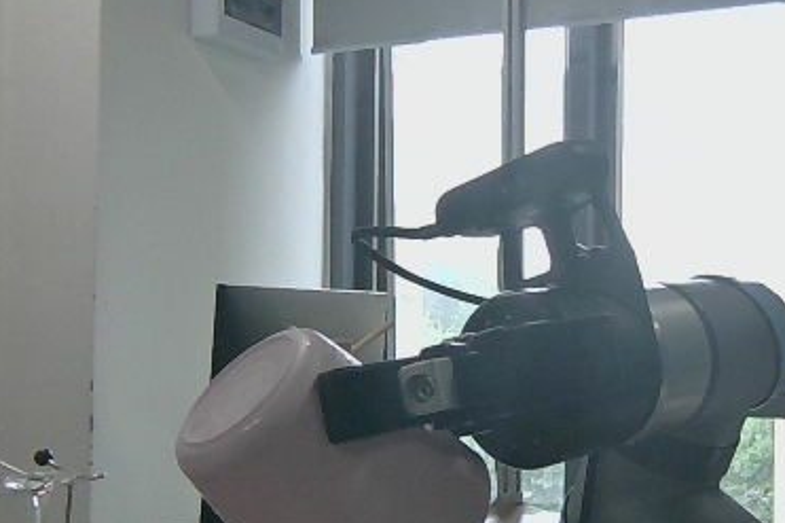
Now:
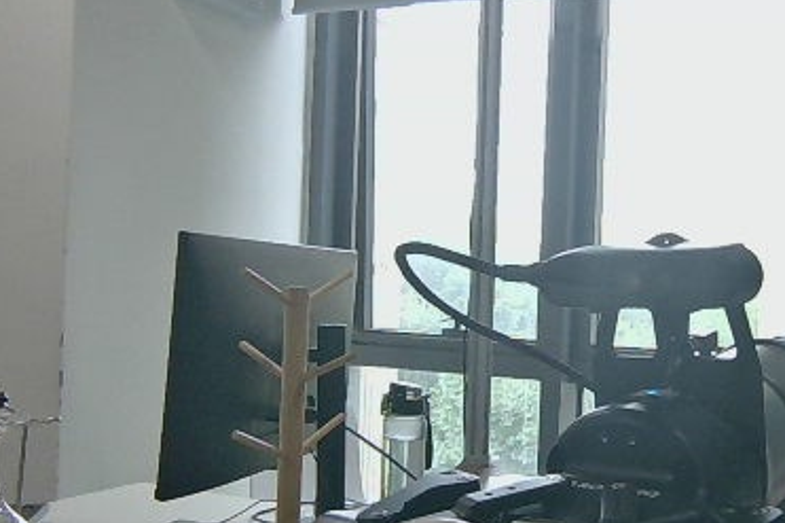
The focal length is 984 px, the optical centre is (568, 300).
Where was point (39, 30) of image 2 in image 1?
[65, 81]
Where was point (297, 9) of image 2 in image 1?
[316, 49]
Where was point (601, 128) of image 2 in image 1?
[619, 157]
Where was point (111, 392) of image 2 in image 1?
[142, 436]
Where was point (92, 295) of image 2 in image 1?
[121, 340]
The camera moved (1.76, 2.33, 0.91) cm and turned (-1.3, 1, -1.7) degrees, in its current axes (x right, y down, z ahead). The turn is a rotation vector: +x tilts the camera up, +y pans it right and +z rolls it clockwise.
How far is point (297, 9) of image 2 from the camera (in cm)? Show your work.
Same point in image 1: (316, 49)
Lens distortion: small
Corrected for the turn = (316, 49) rotated by (1.3, -1, 1.7) degrees = (304, 16)
Disparity in x = 304 - 297 = 7 px, too small to triangulate
Estimated depth ≈ 318.0 cm
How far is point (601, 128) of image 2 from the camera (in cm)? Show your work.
Same point in image 1: (619, 157)
Lens distortion: small
Corrected for the turn = (619, 157) rotated by (1.3, -1, 1.7) degrees = (607, 136)
Disparity in y = 136 - 128 = 8 px, too small to triangulate
Estimated depth ≈ 309.8 cm
